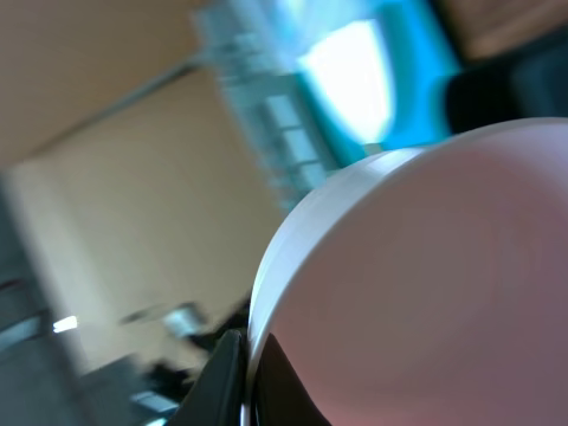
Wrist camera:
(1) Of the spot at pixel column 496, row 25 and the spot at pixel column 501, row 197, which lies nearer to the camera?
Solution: spot at pixel column 501, row 197
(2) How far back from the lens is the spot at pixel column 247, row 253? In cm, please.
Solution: 106.8
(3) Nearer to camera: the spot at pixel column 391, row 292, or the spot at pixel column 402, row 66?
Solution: spot at pixel column 391, row 292
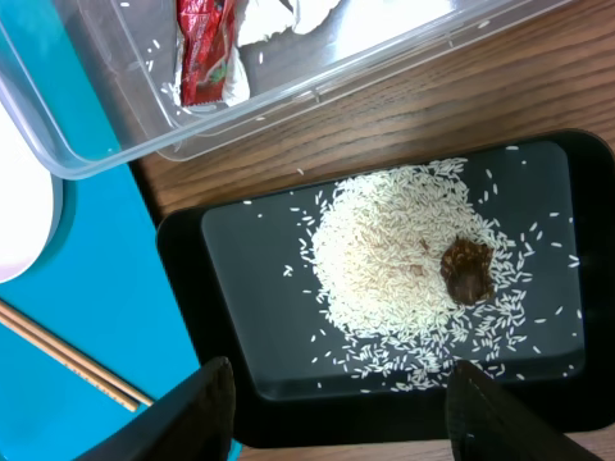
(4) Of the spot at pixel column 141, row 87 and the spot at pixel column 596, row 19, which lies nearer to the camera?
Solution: spot at pixel column 596, row 19
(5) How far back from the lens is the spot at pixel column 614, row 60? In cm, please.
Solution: 21.5
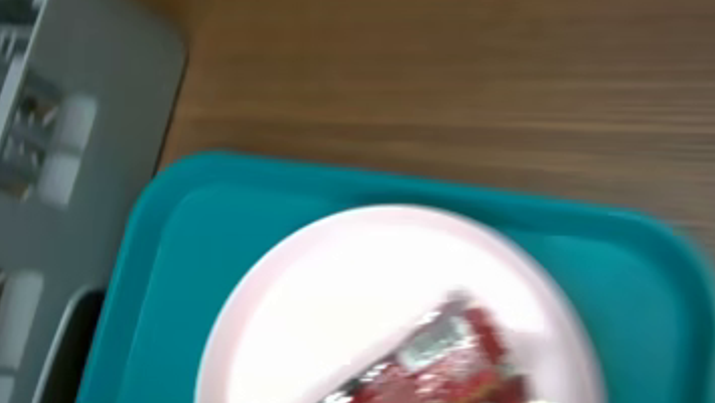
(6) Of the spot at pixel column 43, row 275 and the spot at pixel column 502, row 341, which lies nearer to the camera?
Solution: spot at pixel column 502, row 341
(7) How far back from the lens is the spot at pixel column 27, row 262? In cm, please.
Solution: 31.9
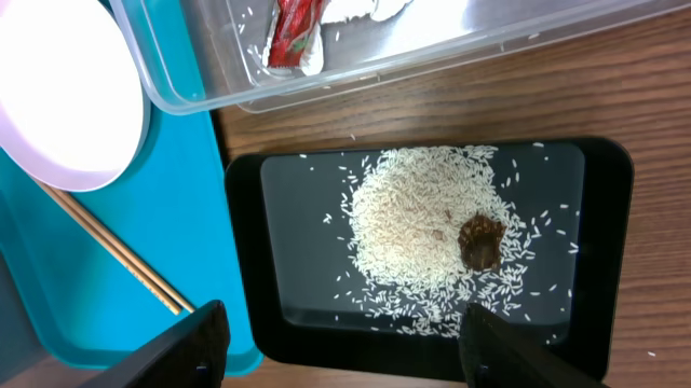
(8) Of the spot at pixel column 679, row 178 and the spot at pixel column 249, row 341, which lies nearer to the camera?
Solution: spot at pixel column 679, row 178
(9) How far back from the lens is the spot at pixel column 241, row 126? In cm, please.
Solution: 29.6
